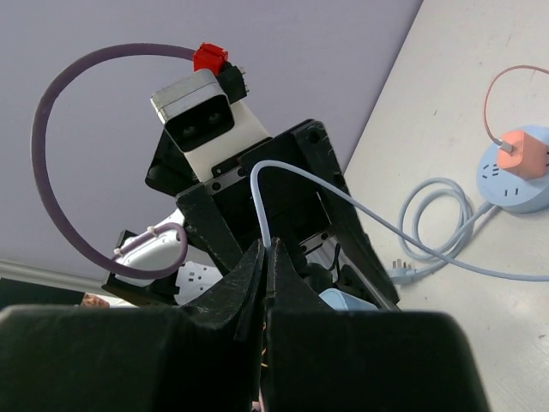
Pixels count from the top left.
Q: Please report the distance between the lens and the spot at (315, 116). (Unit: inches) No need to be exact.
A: 31 inches
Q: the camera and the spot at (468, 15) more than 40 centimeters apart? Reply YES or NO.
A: YES
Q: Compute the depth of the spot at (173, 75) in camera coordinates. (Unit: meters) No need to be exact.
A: 0.71 meters
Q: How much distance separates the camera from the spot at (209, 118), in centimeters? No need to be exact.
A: 21 centimeters
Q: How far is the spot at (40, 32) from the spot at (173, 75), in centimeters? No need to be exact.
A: 25 centimeters
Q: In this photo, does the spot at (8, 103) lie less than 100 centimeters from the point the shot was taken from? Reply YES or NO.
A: YES
